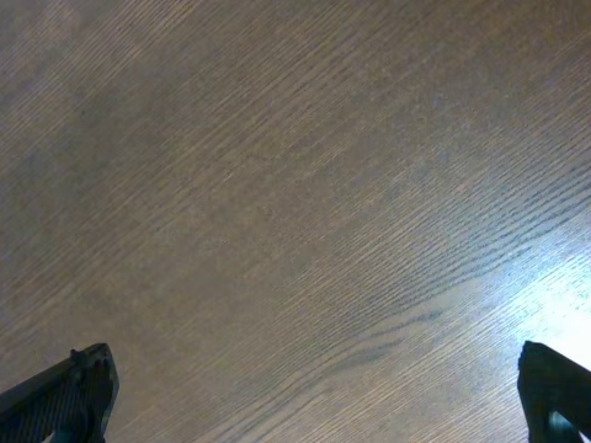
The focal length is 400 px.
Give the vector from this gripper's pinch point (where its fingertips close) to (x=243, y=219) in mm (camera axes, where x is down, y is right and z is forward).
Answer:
(-36, -40, 193)

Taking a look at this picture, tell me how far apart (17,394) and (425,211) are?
24.9 cm

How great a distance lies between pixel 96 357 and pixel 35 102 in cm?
27.9

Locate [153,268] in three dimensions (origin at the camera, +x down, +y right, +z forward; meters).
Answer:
(0.035, -0.105, 0.298)

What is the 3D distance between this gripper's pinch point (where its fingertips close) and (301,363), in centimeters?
21.1

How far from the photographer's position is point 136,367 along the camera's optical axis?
1.007ft

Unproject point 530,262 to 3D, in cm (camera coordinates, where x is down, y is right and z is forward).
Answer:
(2.9, 16.3, 27.0)

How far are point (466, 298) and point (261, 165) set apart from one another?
17.2 centimetres

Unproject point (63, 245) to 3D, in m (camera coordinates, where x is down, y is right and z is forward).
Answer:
(0.018, -0.174, 0.304)

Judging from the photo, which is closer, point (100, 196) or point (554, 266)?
point (554, 266)

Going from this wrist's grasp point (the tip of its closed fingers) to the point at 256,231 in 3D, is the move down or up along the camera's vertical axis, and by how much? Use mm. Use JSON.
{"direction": "up", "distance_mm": 27}

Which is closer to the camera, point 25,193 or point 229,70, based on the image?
point 229,70

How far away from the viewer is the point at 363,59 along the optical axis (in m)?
0.269

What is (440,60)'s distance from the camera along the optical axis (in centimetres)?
26.4

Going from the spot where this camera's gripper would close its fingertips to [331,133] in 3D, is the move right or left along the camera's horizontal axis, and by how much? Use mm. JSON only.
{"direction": "right", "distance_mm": 23}

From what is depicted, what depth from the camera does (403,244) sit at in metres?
0.278

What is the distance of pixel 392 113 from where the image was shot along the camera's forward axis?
0.270 metres

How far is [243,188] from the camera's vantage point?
286 millimetres

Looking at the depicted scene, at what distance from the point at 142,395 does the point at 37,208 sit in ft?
0.532

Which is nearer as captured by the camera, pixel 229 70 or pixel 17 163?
pixel 229 70

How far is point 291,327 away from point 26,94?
0.258m

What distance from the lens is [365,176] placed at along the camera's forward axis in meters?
0.276

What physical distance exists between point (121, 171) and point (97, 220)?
4.1 cm

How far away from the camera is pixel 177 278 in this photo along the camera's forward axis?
29.7 centimetres

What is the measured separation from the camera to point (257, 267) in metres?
0.290
